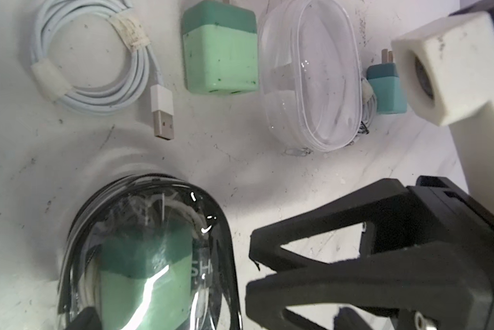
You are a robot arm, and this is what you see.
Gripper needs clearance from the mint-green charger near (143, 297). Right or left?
right
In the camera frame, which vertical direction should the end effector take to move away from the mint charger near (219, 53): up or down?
down
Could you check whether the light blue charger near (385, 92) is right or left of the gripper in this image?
right
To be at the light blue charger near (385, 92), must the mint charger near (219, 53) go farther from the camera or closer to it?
farther
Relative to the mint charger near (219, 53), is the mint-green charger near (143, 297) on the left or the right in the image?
left
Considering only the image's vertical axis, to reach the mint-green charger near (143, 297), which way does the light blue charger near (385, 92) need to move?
down
